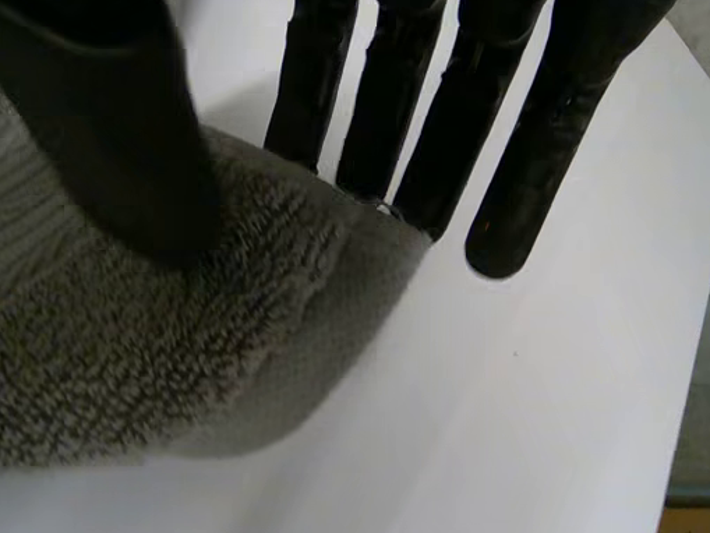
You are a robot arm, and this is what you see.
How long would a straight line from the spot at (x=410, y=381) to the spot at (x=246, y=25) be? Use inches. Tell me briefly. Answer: Roughly 6.3 inches.
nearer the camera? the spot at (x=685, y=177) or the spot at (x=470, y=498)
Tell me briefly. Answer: Looks like the spot at (x=470, y=498).
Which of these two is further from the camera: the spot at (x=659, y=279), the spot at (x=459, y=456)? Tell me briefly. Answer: The spot at (x=659, y=279), by depth.
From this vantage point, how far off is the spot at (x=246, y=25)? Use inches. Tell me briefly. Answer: Its depth is about 8.8 inches.
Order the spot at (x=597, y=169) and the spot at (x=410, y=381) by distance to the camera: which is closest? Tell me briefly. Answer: The spot at (x=410, y=381) is closer.
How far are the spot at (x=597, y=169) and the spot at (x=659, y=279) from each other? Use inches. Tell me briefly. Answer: 3.2 inches
